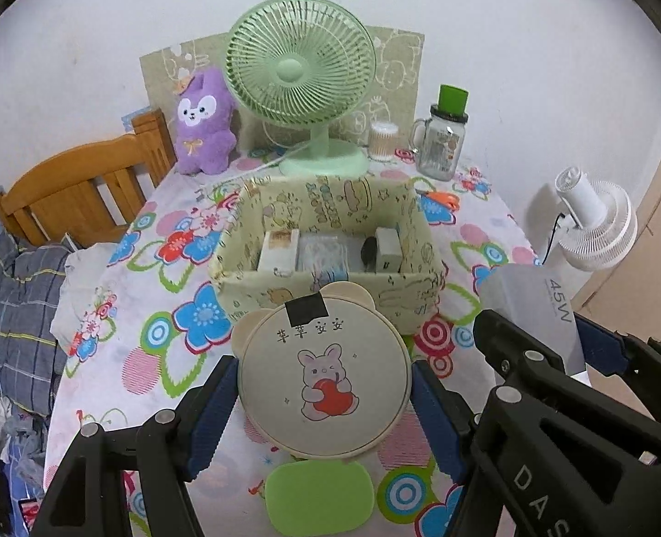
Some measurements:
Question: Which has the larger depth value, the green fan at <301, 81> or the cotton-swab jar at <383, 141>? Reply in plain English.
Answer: Of the two, the green fan at <301, 81> and the cotton-swab jar at <383, 141>, the farther is the cotton-swab jar.

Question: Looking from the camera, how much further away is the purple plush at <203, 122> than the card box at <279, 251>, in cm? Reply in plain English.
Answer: Subtracting the depth of the card box at <279, 251> from that of the purple plush at <203, 122> gives 11.8 cm.

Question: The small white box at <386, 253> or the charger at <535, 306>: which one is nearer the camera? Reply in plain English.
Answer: Looking at the small white box at <386, 253> and the charger at <535, 306>, the camera sits closer to the charger.

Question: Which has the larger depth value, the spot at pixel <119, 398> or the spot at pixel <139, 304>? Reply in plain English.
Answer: Of the spot at pixel <119, 398> and the spot at pixel <139, 304>, the more remote from the camera is the spot at pixel <139, 304>.

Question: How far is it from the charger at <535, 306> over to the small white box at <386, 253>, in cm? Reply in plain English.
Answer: The estimated distance from the small white box at <386, 253> to the charger at <535, 306> is 21.6 cm.

